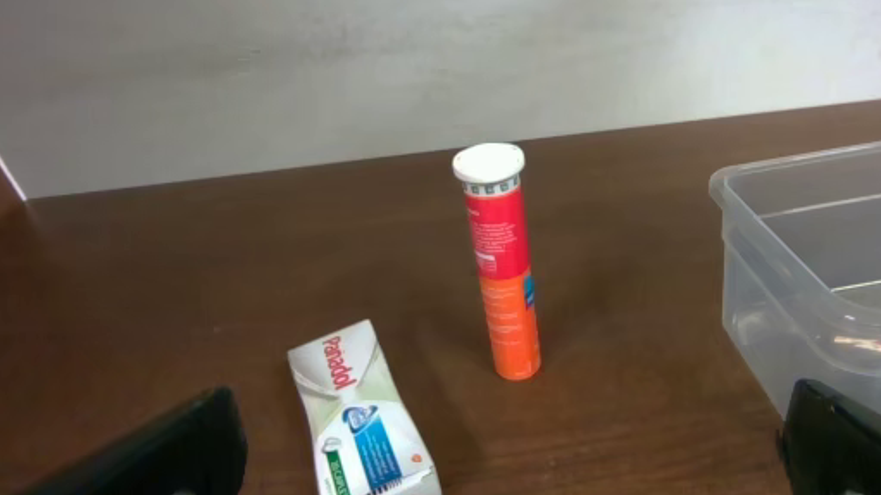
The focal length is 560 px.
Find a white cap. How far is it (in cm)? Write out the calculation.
Position in the image: (488, 162)
Opposite edges: (452, 163), (523, 163)
Size in the image = 523 - 452 = 71 px
Actual size ≈ 3.4 cm
Distance from the camera = focal length × actual size / size in the image = 560 × 3.4 / 71 = 26.8 cm
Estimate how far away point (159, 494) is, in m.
0.073
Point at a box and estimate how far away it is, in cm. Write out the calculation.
Position in the image: (373, 463)
Opposite edges: (313, 448), (405, 410)
Size in the image = √((405 - 313)² + (448 - 410)²) = 100 px
Actual size ≈ 4.5 cm
Distance from the camera = focal length × actual size / size in the image = 560 × 4.5 / 100 = 25.2 cm
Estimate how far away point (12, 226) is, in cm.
58.6
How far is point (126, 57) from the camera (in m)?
0.578
